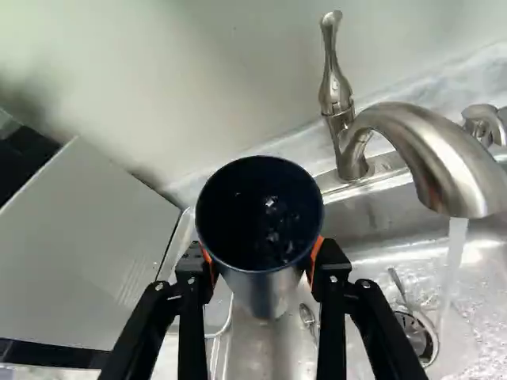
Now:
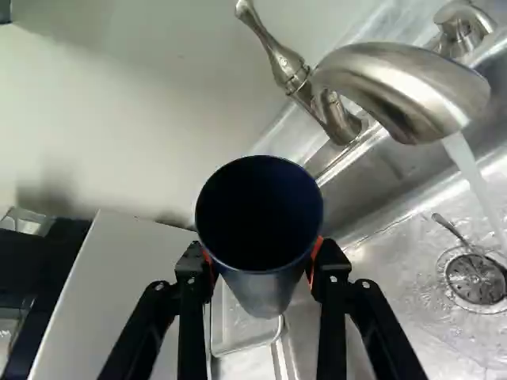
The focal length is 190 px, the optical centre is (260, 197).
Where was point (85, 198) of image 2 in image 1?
[62, 117]
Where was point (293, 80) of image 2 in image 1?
[335, 105]
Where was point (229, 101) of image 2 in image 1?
[261, 93]
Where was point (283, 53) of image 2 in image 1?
[338, 78]
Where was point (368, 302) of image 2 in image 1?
on the gripper
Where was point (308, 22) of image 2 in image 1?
[363, 60]
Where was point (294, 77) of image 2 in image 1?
[337, 103]
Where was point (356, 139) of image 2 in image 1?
[357, 180]
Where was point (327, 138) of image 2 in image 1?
[333, 167]
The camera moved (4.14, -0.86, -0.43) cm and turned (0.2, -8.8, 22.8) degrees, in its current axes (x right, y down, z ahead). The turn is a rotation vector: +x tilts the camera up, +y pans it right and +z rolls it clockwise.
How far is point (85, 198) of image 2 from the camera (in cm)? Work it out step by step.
Match in image 1: (62, 117)
Lens distortion: too large to triangulate
Depth by eye ≈ 50.0 cm
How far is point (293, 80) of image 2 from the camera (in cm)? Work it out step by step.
Match in image 1: (335, 105)
Lens distortion: small
Without the rotation = (335, 105) rotated by (-0.2, 8.8, -22.8) degrees = (325, 71)
Shift in x = 325 − 293 = 32 px
Pixels from centre = 325 − 260 = 65 px
Depth = (focal length × move right − pixels from centre × move ahead) / shift = (190 × 4.14 − 65 × (-0.43)) / 32 = (786.6 − (-27.95)) / 32 = 814.55 / 32 = 25.5 cm
